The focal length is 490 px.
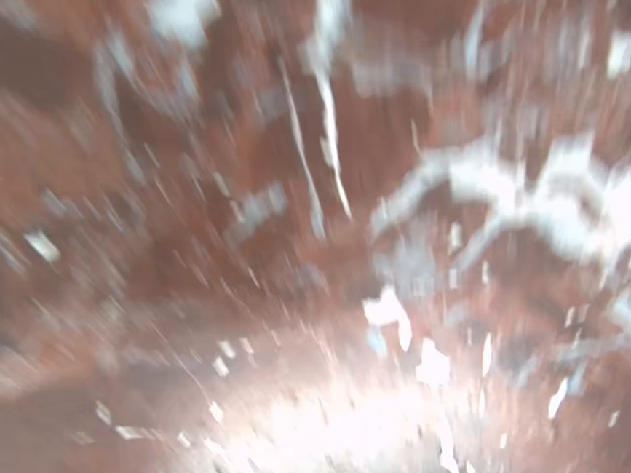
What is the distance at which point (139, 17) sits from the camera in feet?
0.457

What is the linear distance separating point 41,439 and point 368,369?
11.3 centimetres

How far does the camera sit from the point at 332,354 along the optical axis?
6.11 inches

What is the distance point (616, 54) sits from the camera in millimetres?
154

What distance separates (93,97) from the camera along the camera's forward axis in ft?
0.459

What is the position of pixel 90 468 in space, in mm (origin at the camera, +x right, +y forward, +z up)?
(-77, 151, -74)

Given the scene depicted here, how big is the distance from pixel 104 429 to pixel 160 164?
8.4 cm

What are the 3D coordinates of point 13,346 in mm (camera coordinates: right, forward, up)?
(-98, 144, -33)

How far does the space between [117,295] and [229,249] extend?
0.038 metres

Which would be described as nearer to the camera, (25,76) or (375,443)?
(25,76)

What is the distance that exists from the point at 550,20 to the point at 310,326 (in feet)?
0.333

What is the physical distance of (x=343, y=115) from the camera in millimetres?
148

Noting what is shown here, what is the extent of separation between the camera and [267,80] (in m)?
0.145

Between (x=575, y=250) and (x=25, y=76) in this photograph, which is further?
(x=575, y=250)

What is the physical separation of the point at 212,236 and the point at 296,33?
57 millimetres

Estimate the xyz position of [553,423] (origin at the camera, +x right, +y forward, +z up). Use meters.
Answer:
(0.076, 0.165, -0.057)

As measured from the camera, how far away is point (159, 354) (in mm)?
150

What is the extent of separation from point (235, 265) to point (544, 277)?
0.093m

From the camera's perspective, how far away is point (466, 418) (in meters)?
0.162

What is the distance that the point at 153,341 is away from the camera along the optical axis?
5.86 inches
